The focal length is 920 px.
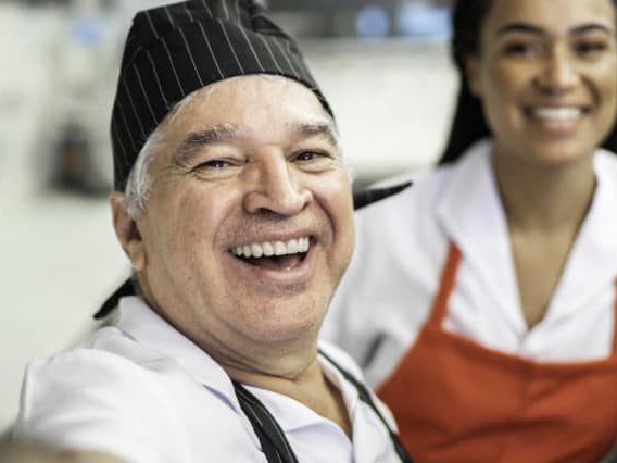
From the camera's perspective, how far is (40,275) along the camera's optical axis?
2912 mm

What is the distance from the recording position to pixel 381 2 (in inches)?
195

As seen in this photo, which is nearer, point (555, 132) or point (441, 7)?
point (555, 132)

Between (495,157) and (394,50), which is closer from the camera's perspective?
(495,157)

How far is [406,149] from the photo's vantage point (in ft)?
17.0

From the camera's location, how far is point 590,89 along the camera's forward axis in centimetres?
154

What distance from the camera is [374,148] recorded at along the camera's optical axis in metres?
5.17

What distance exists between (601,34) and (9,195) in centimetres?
293

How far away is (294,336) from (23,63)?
345cm

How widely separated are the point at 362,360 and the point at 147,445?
3.13 feet

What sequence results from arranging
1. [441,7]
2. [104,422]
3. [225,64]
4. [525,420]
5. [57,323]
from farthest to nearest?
[441,7] → [57,323] → [525,420] → [225,64] → [104,422]

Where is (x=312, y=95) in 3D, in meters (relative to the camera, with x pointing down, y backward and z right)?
(-0.15, -0.98, 0.00)

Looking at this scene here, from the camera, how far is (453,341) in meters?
1.52

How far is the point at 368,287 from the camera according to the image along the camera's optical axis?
1594 mm

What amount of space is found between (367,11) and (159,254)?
4185 millimetres

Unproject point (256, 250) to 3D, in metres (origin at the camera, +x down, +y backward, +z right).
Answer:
(0.02, -0.91, -0.05)

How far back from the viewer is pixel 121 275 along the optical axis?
304cm

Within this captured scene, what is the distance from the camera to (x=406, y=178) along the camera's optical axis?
1491mm

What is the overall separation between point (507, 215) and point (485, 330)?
240mm

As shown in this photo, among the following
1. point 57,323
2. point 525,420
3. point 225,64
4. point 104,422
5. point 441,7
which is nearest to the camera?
point 104,422

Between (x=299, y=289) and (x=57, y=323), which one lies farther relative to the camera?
(x=57, y=323)

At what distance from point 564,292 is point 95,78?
379 centimetres

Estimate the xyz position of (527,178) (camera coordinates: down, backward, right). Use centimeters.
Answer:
(-9, -163, 39)
